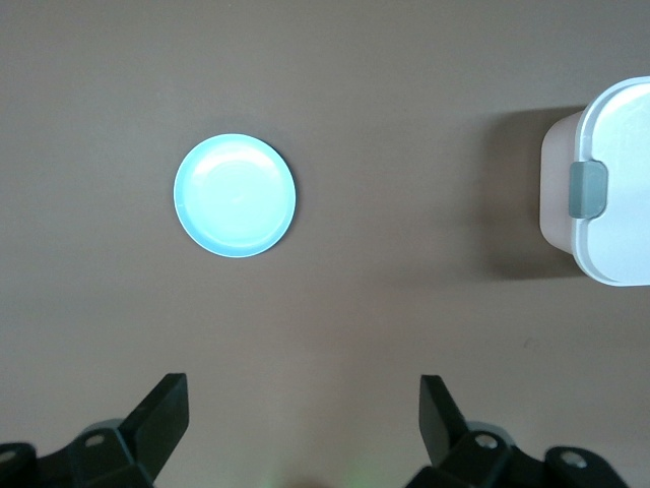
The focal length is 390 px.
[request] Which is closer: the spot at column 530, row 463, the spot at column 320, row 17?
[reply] the spot at column 530, row 463
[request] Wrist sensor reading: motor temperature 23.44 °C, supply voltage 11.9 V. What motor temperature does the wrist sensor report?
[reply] The motor temperature is 23.44 °C.
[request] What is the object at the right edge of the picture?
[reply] A pale lidded container
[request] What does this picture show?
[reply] A round light blue dish and a lidded container sit on a plain grayish surface, with two black gripper fingers at the bottom edge.
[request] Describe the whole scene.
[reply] The camera looks down on a plain grayish-beige surface holding a round, light blue dish and a pale container with a clip on its lid. The container is partly cut off by the edge of the picture and casts a shadow on the surface. Two black gripper fingers reach in from the bottom corners.
